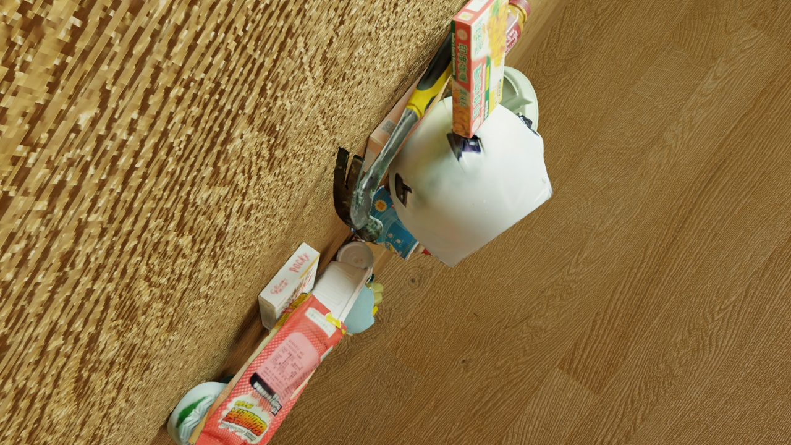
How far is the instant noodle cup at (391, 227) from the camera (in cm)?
97.7
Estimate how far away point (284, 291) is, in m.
0.711
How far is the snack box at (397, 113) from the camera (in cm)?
69.9
